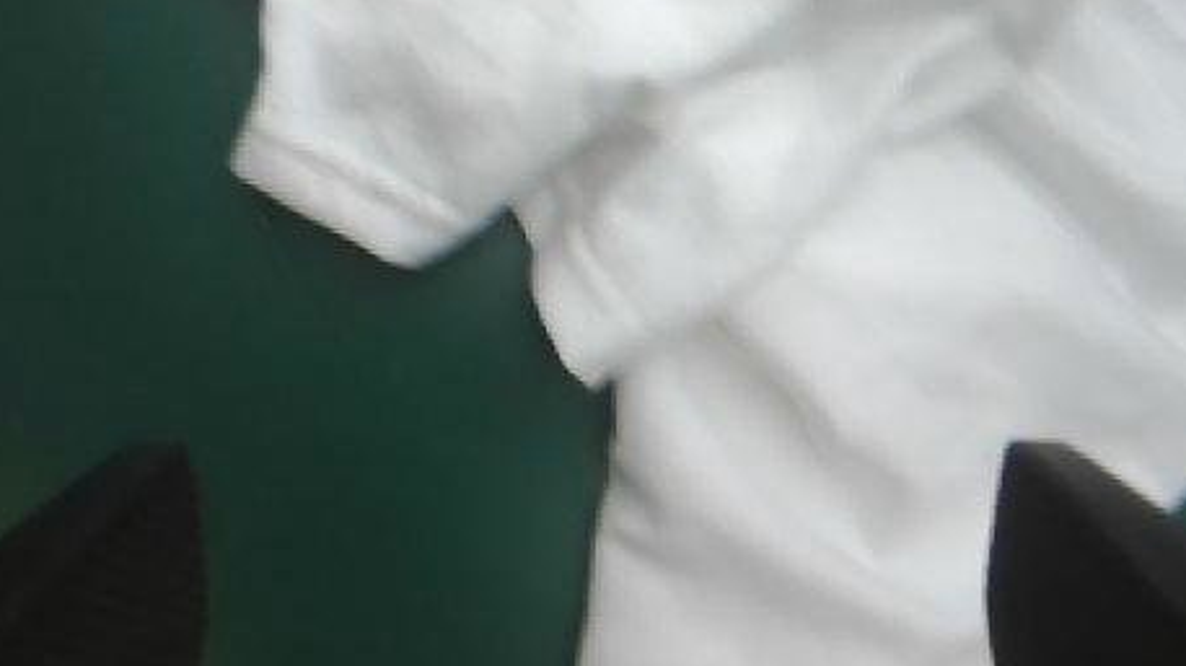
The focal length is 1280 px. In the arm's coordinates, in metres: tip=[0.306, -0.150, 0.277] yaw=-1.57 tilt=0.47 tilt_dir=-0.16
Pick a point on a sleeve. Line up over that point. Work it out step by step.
Sleeve: pixel (374, 154)
Going straight down, the gripper lands at: (540, 401)
Gap right in the image ~ -0.038 m
Gap up in the image ~ 0.060 m
Image right, in the arm's axes = (cos(yaw), sin(yaw)) = (cos(-1.57), sin(-1.57)) = (0.001, -1.000)
Image up, in the arm's axes = (-sin(yaw), cos(yaw)) = (1.000, 0.001)
Move = gap right * image right + gap up * image up = -0.038 * (0.001, -1.000) + 0.060 * (1.000, 0.001) = (0.060, 0.038) m
Target = tip + move = (0.306, -0.150) + (0.060, 0.038) = (0.366, -0.112) m
Distance to move = sqrt(0.060**2 + 0.038**2) = 0.071 m
Already lined up (within 0.02 m)? 0.071 >= 0.02, so no
